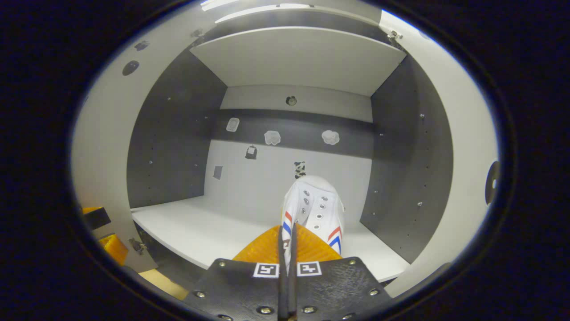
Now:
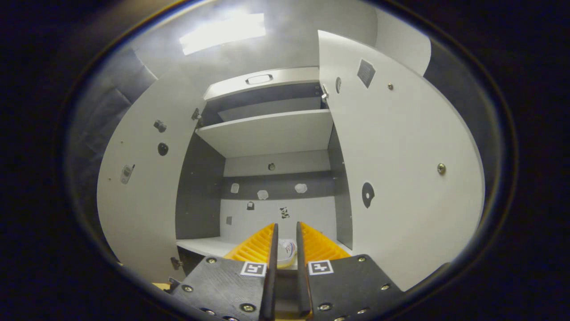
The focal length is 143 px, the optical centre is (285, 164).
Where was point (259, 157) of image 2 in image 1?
[276, 88]
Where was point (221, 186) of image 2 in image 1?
[213, 120]
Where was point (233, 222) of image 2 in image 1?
[223, 175]
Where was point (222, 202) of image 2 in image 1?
[212, 144]
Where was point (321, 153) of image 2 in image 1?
[362, 99]
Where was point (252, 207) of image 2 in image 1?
[253, 154]
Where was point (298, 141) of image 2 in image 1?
[340, 72]
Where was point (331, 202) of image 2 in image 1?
[366, 167]
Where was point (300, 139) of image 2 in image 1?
[344, 71]
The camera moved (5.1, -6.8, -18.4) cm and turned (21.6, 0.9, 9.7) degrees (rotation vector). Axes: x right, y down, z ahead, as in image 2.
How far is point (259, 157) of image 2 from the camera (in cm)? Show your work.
Same point in image 1: (276, 88)
Lens distortion: too large to triangulate
Depth by eye: about 66.1 cm
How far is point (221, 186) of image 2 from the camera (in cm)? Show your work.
Same point in image 1: (213, 120)
Lens distortion: too large to triangulate
Depth by eye: about 61.6 cm
